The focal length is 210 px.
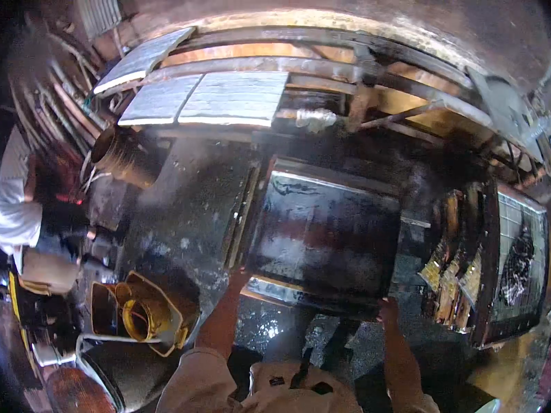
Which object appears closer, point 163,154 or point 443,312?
point 443,312

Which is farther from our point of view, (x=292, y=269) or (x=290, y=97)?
(x=290, y=97)

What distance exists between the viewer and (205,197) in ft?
4.86

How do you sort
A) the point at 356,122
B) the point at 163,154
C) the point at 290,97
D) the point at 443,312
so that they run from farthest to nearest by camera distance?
the point at 163,154 > the point at 290,97 > the point at 356,122 > the point at 443,312

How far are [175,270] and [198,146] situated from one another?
975mm

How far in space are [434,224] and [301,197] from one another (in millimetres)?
1040

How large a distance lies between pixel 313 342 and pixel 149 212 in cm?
154.0

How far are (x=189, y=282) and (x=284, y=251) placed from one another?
96.9 cm

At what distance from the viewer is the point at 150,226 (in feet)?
4.85

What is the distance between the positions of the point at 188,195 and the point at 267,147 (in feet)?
2.33

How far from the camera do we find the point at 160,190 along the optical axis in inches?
60.71

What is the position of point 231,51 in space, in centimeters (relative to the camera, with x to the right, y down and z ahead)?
(-29.7, -99.2, 107.4)

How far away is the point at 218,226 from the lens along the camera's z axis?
1.43 meters

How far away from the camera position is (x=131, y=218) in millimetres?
1522

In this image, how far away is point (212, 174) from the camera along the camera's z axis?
152.6 centimetres

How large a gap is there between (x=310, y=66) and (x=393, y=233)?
0.70 meters

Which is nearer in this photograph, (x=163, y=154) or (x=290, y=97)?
(x=290, y=97)

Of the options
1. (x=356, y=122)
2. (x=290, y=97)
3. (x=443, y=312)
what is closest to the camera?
(x=443, y=312)

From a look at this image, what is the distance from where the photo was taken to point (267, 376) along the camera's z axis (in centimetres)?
47.0

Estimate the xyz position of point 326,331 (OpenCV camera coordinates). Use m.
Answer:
(0.305, 0.764, 1.114)

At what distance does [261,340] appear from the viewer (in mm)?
1208

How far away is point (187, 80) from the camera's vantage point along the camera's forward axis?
1098 millimetres

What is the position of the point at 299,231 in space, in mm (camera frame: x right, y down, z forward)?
(82, 86, 739)
